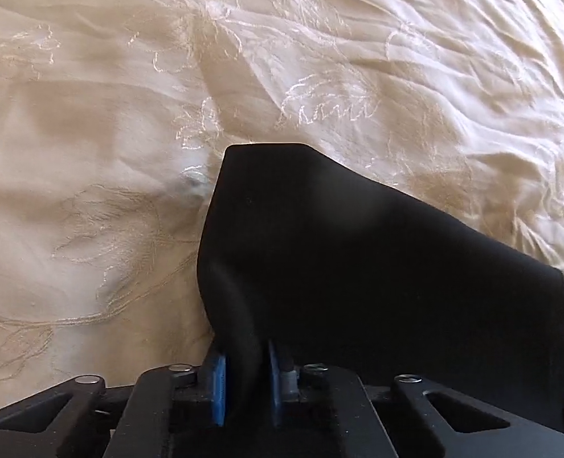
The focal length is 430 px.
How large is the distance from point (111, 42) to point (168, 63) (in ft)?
0.11

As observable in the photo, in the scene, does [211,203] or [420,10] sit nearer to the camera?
[211,203]

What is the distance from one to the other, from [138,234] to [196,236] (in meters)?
0.02

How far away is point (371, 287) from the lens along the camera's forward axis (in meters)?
0.17

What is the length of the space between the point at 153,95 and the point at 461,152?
0.18 m

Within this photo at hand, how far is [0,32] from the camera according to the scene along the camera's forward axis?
179mm

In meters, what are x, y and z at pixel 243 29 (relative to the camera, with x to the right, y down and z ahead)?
(-0.021, -0.117, 0.226)

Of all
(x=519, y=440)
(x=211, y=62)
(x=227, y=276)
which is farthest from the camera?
(x=211, y=62)

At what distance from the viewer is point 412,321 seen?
0.551ft

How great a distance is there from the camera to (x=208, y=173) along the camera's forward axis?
0.19m

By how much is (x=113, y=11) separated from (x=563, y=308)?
0.29 meters

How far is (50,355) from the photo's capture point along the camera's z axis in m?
0.14

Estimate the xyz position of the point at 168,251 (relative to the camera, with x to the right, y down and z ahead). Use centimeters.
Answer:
(-4.7, 0.9, 16.9)

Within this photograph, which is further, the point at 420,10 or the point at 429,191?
the point at 420,10

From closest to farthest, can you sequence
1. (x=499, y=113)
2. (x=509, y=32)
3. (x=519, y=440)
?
(x=519, y=440), (x=499, y=113), (x=509, y=32)

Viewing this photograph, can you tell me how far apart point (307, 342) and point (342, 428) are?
0.262 feet

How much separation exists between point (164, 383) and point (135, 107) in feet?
0.46

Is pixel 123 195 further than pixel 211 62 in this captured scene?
No

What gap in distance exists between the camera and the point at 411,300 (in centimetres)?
16.9

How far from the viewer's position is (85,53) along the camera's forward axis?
189mm

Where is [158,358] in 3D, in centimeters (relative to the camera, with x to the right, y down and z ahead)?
(-4.7, 5.0, 15.2)

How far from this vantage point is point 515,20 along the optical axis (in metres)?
0.38

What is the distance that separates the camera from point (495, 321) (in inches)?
6.69
